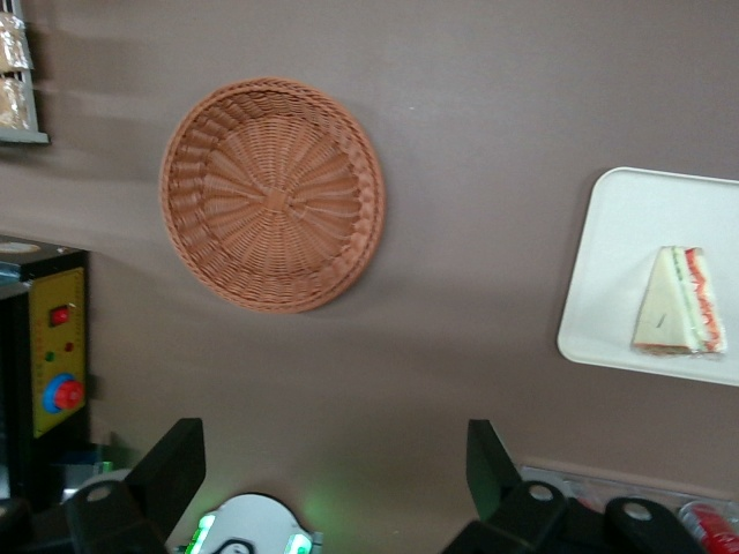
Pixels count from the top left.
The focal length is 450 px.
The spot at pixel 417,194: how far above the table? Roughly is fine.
0 cm.

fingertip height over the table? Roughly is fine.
47 cm.

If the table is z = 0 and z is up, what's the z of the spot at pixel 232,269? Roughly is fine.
2 cm.

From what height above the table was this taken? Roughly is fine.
61 cm.

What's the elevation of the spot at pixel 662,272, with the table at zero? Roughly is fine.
2 cm.

